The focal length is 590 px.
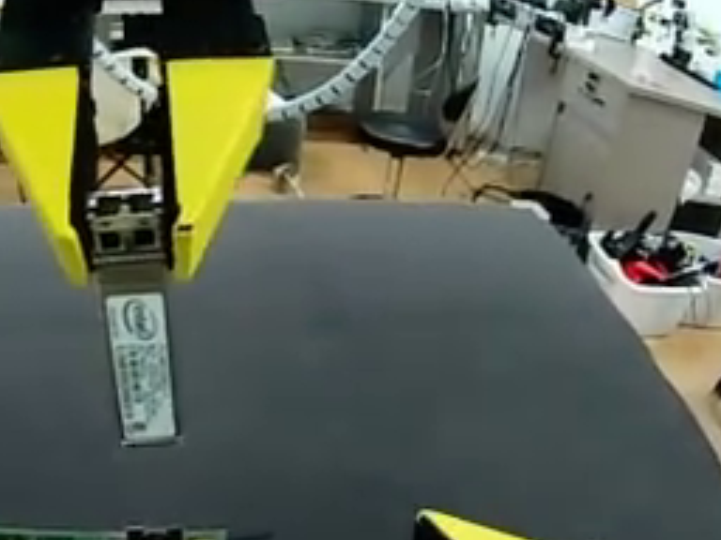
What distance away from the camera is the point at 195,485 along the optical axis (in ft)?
1.023

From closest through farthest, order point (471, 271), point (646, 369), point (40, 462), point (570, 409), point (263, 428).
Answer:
1. point (40, 462)
2. point (263, 428)
3. point (570, 409)
4. point (646, 369)
5. point (471, 271)

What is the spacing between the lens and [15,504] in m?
0.269

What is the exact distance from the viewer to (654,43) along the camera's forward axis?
261.7 centimetres

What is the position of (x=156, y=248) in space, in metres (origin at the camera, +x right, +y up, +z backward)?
(-0.041, 0.004, -0.114)

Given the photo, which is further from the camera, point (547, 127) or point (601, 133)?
point (547, 127)

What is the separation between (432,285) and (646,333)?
1.608m

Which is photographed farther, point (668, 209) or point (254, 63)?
point (668, 209)

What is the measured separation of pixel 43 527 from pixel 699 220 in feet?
8.133

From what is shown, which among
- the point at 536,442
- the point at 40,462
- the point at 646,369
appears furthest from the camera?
the point at 646,369

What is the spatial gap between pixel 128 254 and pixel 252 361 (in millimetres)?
300

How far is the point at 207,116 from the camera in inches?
4.94

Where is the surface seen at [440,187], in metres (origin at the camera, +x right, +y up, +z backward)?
(0.352, 0.351, -2.519)

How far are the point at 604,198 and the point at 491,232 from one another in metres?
1.443

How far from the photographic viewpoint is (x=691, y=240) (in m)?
2.014

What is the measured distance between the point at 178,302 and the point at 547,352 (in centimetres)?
30.0

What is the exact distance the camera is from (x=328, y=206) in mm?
597

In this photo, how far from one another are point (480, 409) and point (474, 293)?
0.136 metres

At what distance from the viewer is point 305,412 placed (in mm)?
374

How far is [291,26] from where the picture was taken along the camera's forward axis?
2.557 metres

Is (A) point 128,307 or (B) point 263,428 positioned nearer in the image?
(A) point 128,307

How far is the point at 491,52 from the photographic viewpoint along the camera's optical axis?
2.489 m

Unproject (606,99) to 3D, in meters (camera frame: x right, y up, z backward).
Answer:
(0.831, 0.542, -1.768)
